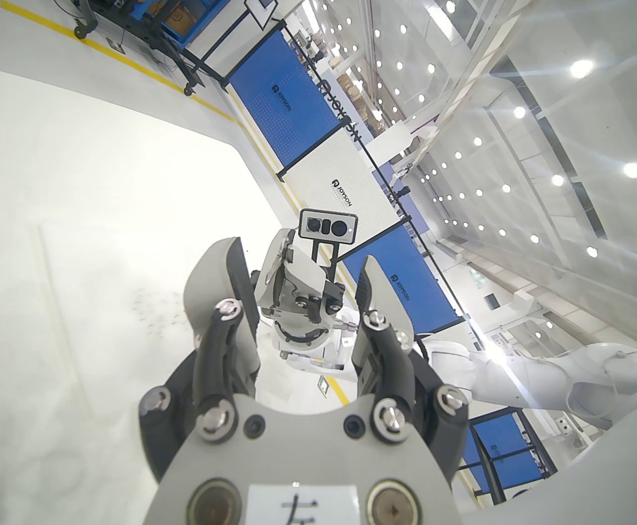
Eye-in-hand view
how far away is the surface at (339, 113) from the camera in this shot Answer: 2.89 metres
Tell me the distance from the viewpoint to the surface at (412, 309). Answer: 3.30 metres
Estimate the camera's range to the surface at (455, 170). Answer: 5.97 metres
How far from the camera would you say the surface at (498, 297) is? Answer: 5.60 metres
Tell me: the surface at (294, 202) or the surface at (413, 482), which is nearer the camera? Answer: The surface at (413, 482)
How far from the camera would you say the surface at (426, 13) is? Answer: 3.90 metres
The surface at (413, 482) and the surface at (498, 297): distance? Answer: 7.24 metres
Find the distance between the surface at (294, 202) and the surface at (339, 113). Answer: 1.25 metres
